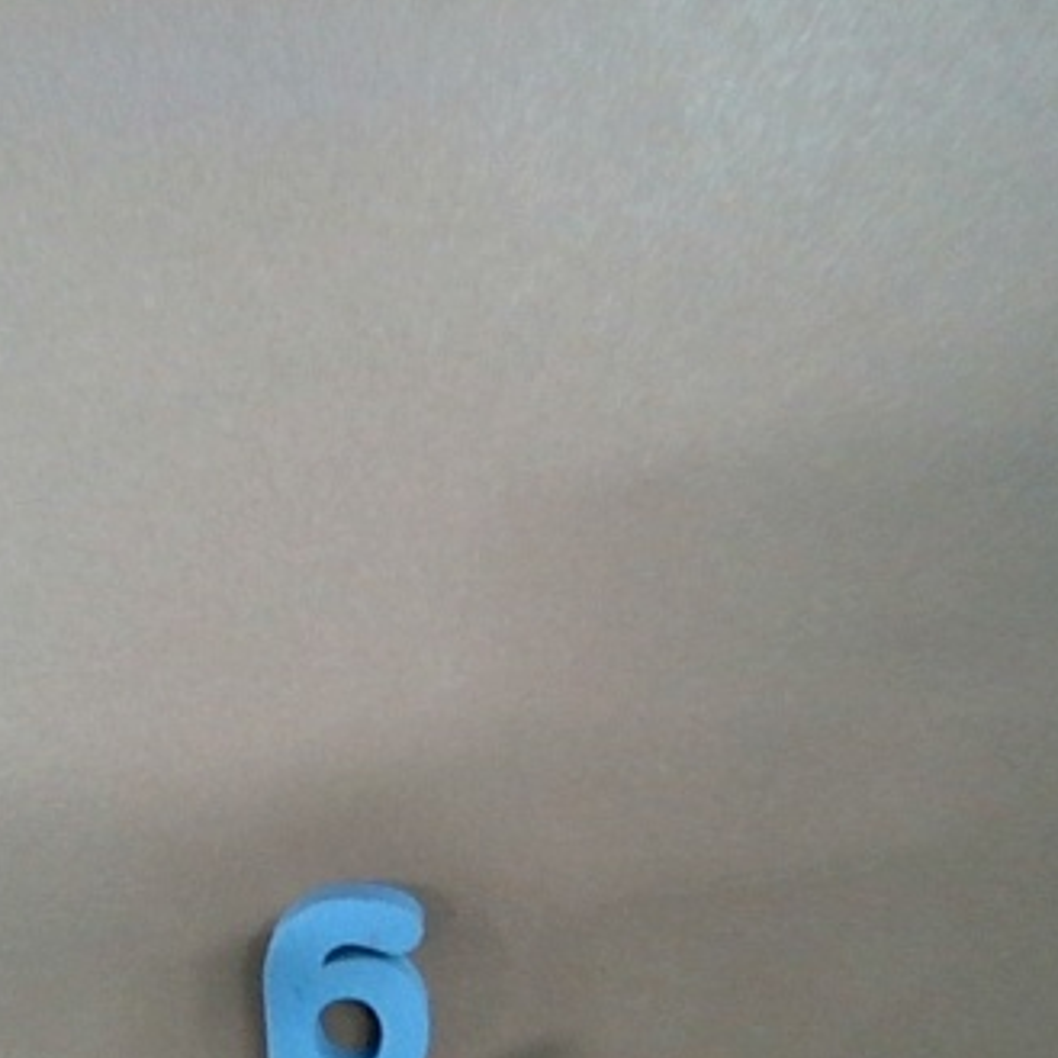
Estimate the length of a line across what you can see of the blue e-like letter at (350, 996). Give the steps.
Physical size ~ 2.3 cm
Edges: (265, 996), (426, 996)
Apparent size = 426 - 265 = 161 px
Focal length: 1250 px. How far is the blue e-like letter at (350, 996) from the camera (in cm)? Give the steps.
Distance = focal length * physical size / apparent size = 1250 * 2.3 / 161 = 17.9 cm
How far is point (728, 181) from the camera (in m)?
0.16
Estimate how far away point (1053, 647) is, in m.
0.17
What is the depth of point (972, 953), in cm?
18.2
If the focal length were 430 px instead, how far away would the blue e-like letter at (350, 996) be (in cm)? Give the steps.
Distance = focal length * physical size / apparent size = 430 * 2.3 / 161 = 6.1 cm
